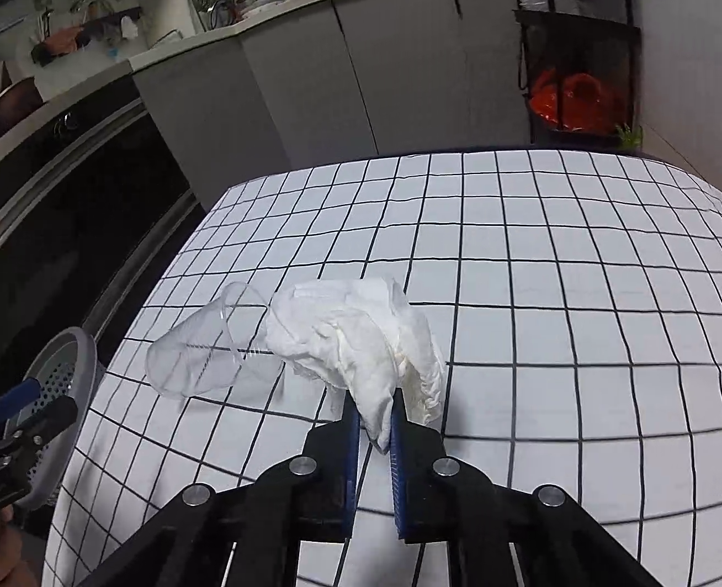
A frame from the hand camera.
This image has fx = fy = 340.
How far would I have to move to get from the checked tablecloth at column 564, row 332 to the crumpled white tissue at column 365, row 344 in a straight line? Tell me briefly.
I'd say 14.1 centimetres.
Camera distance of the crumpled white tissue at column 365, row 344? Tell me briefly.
Estimated at 13.5 centimetres.
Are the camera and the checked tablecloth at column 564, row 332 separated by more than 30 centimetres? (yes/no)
No
